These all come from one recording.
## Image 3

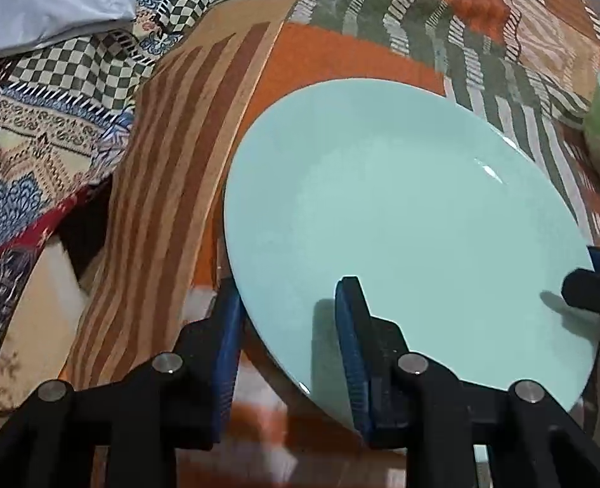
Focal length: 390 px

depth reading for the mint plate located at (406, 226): 0.156 meters
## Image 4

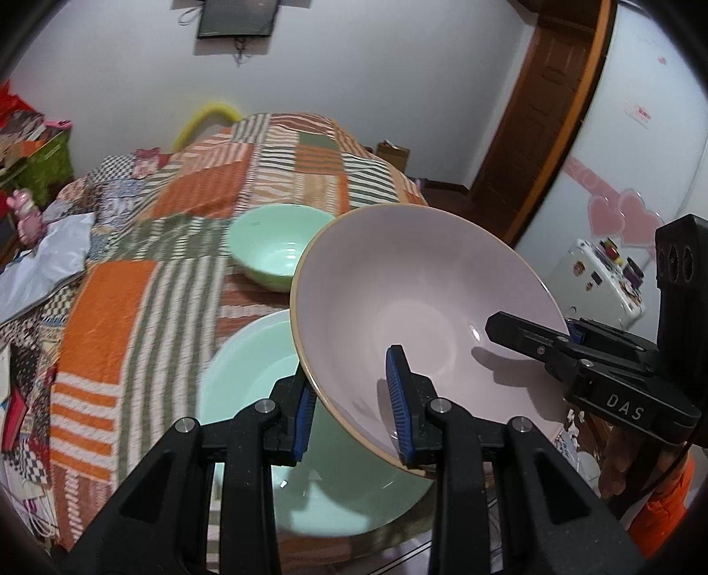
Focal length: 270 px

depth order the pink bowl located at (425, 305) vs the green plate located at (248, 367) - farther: The green plate
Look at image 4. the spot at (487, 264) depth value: 0.170 meters
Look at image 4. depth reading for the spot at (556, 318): 0.136 meters
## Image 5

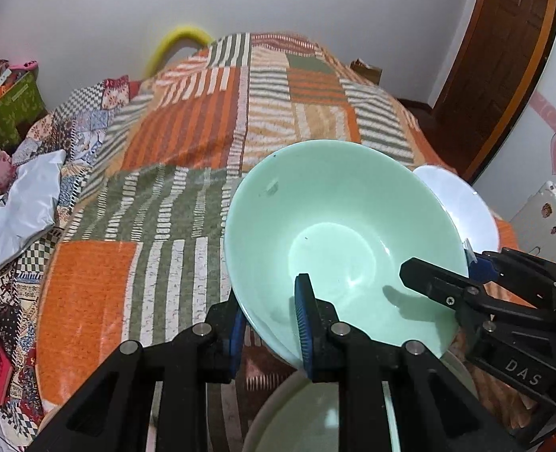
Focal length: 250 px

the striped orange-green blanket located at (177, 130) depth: 0.321 meters
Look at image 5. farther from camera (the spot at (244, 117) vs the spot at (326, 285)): The spot at (244, 117)
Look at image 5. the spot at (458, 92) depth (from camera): 1.441 meters
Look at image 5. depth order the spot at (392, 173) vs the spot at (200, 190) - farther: The spot at (200, 190)
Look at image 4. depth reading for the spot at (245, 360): 0.206 meters
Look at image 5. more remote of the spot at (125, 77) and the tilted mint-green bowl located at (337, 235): The spot at (125, 77)
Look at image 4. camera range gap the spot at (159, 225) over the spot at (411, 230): 0.173 meters
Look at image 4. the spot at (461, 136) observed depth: 1.870 meters
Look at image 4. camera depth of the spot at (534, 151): 1.539 meters
